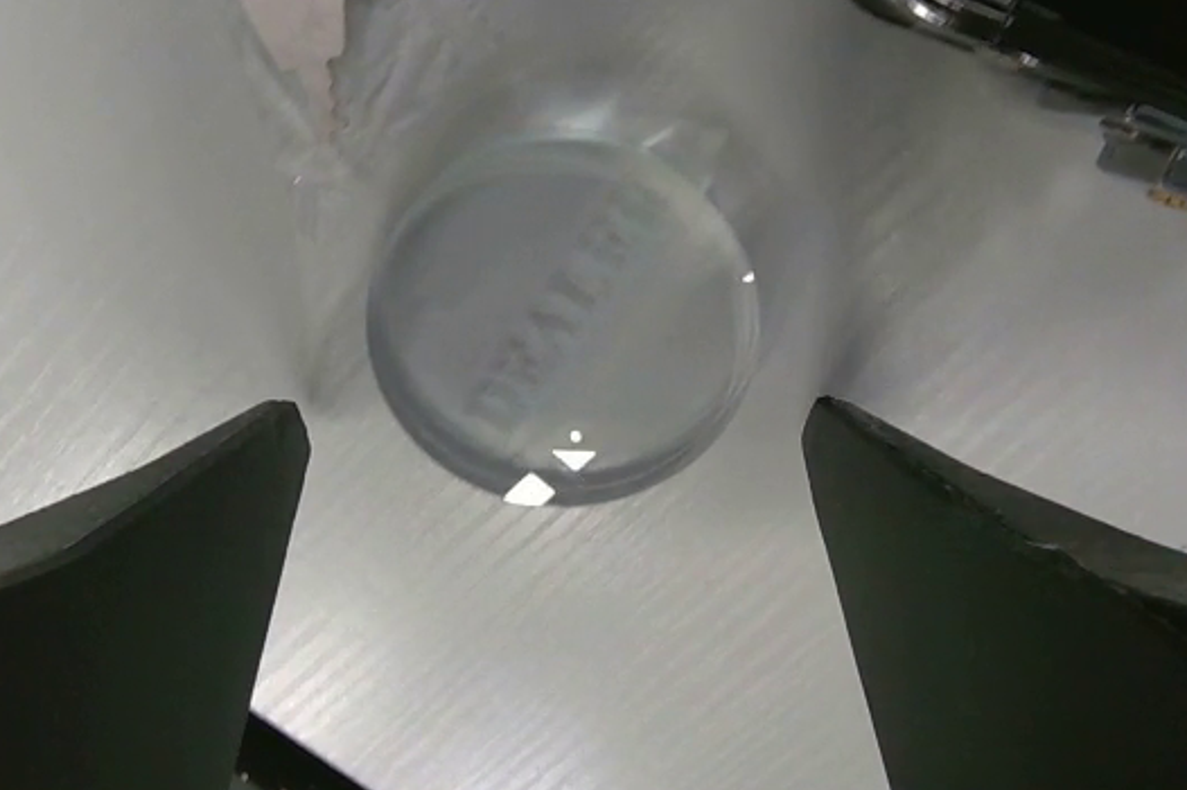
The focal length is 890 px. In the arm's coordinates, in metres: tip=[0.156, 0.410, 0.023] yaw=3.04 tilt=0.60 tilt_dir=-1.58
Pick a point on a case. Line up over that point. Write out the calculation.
Case: at (1158, 59)
Where the gripper would land: (552, 410)
Offset right in the image: about 0.071 m
Offset up in the image: about 0.059 m
Image right, in the arm's axes = (cos(yaw), sin(yaw)) = (cos(3.04), sin(3.04)) = (-0.995, 0.101)
Image up, in the arm's axes = (-sin(yaw), cos(yaw)) = (-0.101, -0.995)
Move = offset right * image right + offset up * image up = 0.071 * (-0.995, 0.101) + 0.059 * (-0.101, -0.995) = (-0.077, -0.052) m
Goal = tip + move = (0.156, 0.410) + (-0.077, -0.052) = (0.079, 0.358) m
Length of the move = sqrt((-0.077)^2 + (-0.052)^2) = 0.093 m
Lined up before the move (within 0.02 m)? 0.093 >= 0.02, so no
